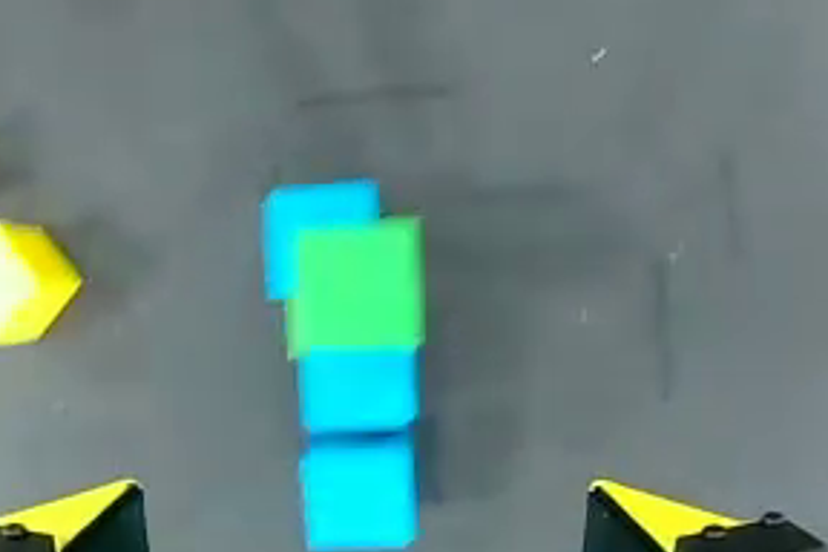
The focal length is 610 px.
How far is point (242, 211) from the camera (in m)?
0.202
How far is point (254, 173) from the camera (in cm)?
20.2
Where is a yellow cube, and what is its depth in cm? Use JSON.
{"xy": [12, 283], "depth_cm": 17.5}
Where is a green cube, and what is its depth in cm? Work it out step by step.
Position in the image: (357, 297)
Edge pixels: (294, 288), (421, 288)
Size in pixels = 421 − 294 = 127 px
True size ≈ 2.9 cm
Distance = focal length × true size ÷ size in pixels = 610 × 2.9 ÷ 127 = 13.9 cm
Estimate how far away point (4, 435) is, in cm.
20.5
